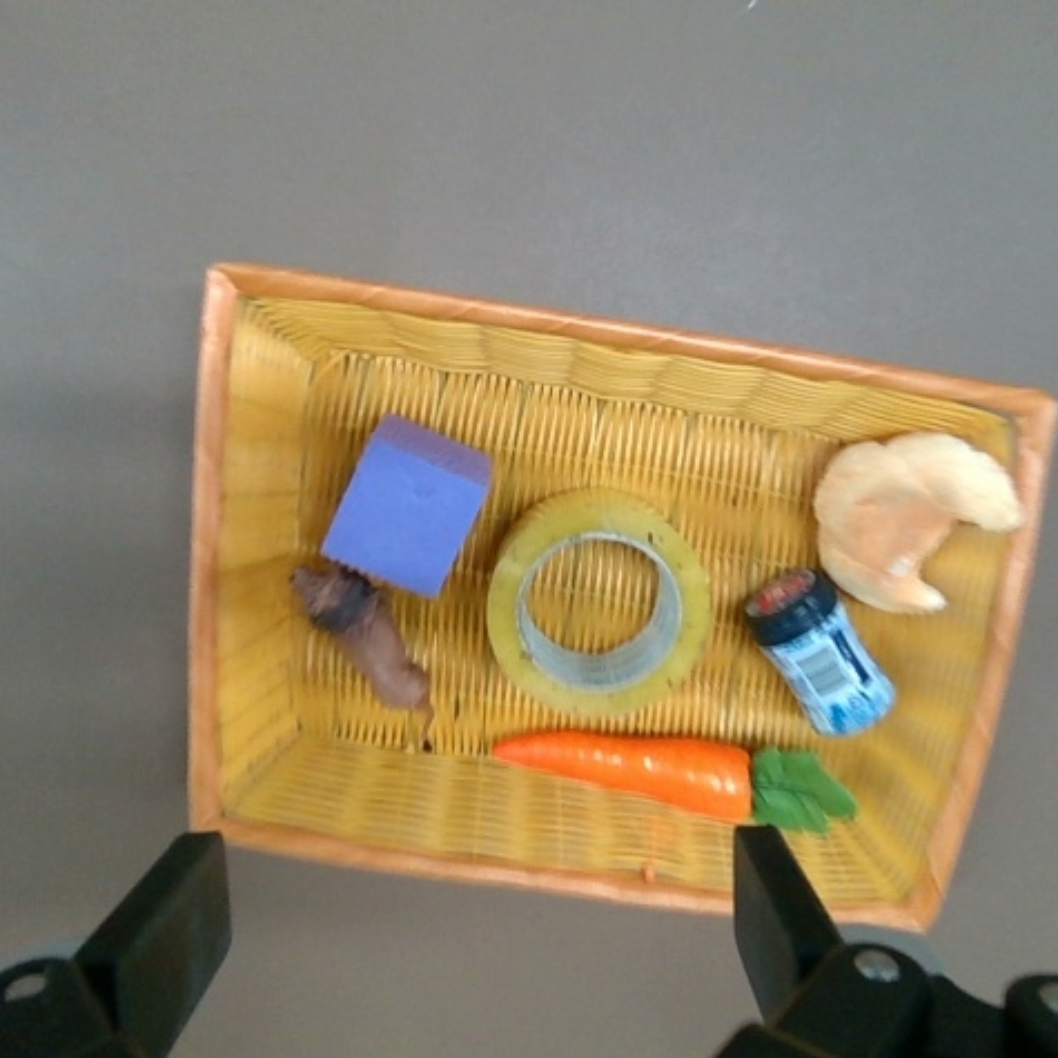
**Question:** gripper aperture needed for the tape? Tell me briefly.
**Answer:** Something like 0.109 m.

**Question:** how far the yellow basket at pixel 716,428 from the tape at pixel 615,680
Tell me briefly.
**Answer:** Straight line: 0.142 m.

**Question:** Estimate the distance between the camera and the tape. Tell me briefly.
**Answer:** Around 0.443 m.

